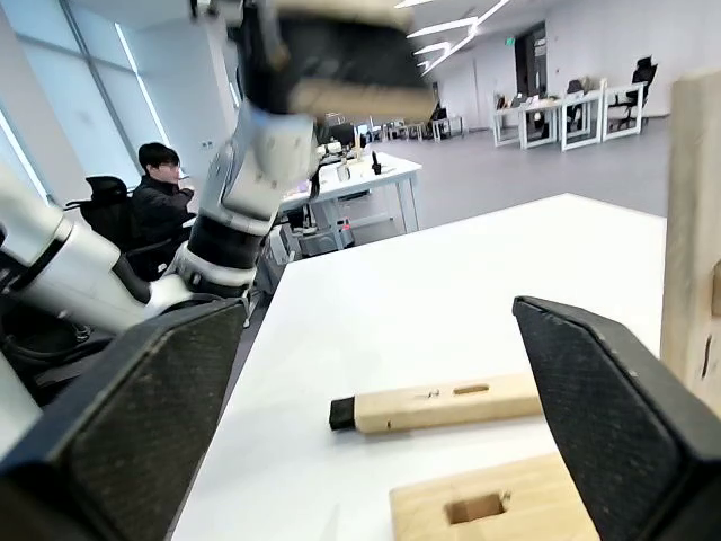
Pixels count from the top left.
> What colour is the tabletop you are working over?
White
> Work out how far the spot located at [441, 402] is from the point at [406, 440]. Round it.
As the crow flies, the spot located at [441, 402] to the point at [406, 440] is 4 centimetres.
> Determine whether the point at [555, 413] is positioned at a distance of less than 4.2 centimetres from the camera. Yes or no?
no
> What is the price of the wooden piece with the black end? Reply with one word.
Unknown
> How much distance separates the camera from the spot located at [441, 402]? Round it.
The distance between the camera and the spot located at [441, 402] comes out to 29 centimetres.
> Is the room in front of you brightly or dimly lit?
Brightly lit
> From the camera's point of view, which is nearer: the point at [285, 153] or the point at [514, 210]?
Of the two, the point at [285, 153] and the point at [514, 210], the one nearest the camera is the point at [285, 153].
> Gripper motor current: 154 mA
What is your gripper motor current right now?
154 mA
